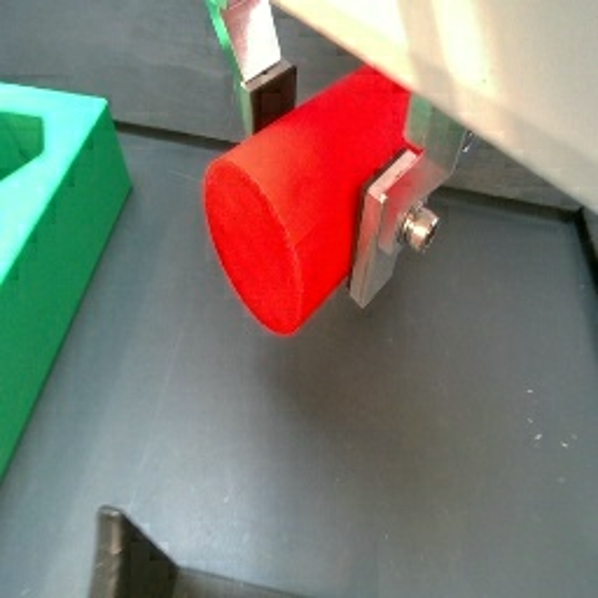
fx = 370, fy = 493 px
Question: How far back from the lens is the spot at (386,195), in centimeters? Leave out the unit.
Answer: 10.6

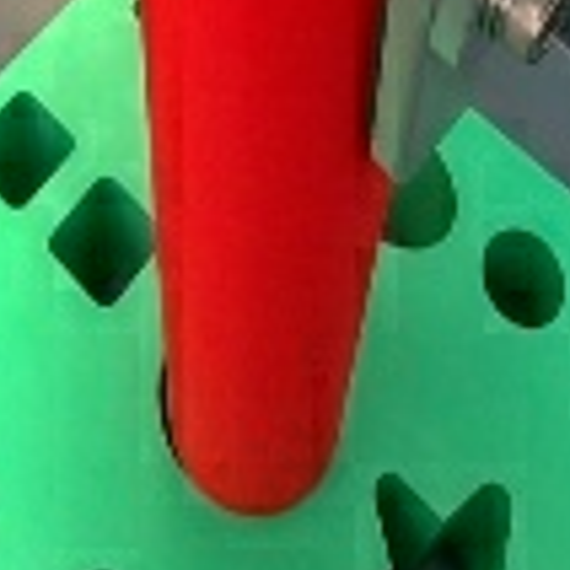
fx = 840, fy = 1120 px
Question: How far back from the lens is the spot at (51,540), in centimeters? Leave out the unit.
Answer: 22.7

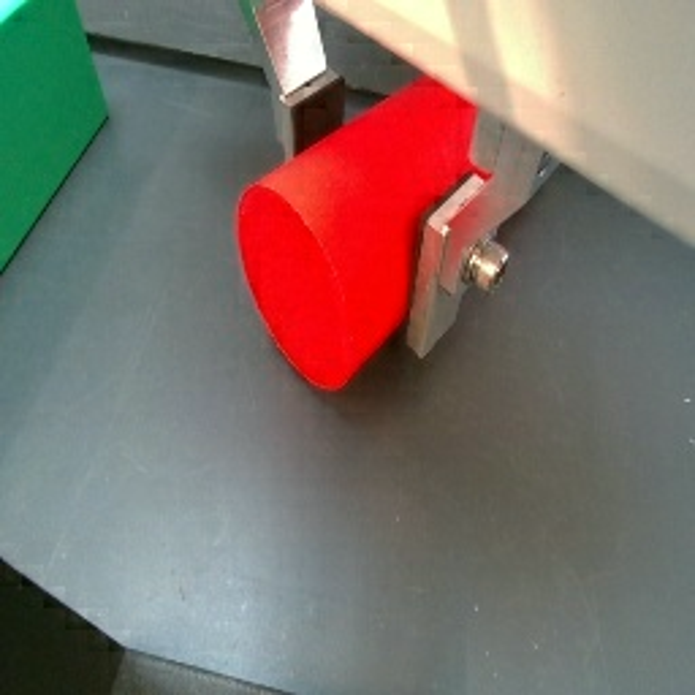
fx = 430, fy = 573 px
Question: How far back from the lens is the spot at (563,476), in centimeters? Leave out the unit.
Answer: 13.6

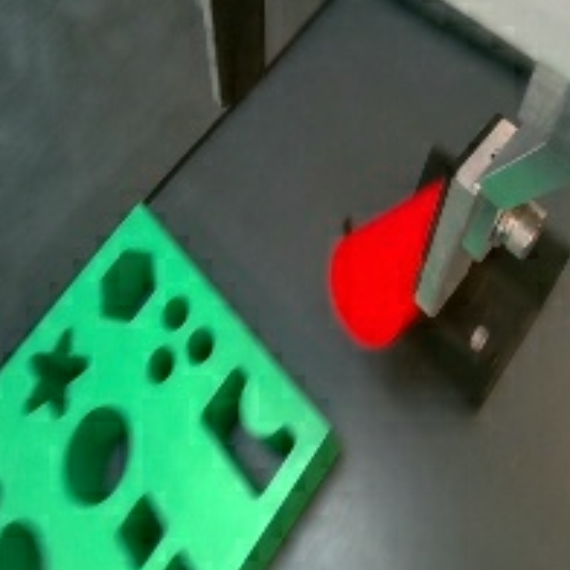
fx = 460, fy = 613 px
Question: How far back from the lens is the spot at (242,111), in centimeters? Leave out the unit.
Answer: 48.4

